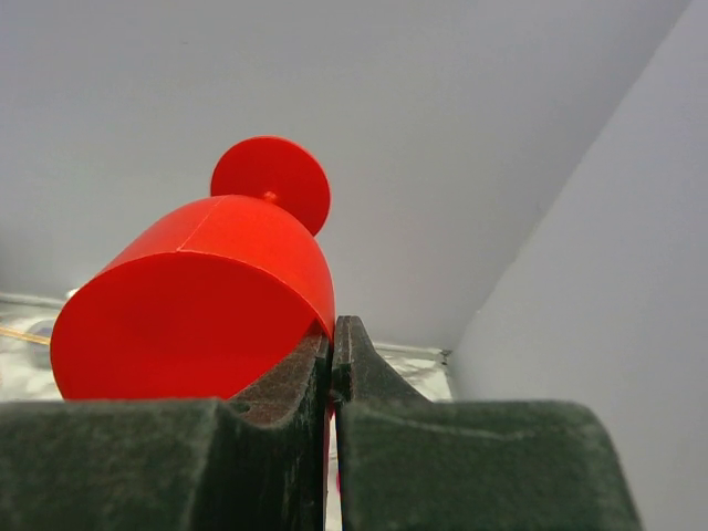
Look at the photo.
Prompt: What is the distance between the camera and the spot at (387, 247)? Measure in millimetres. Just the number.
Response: 795

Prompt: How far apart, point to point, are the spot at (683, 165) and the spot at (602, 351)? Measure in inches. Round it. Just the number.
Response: 11

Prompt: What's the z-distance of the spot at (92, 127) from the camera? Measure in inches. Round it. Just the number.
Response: 23

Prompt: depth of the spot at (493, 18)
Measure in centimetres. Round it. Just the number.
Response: 56

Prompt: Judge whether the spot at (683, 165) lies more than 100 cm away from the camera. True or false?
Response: false

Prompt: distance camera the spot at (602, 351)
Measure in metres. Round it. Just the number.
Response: 0.62

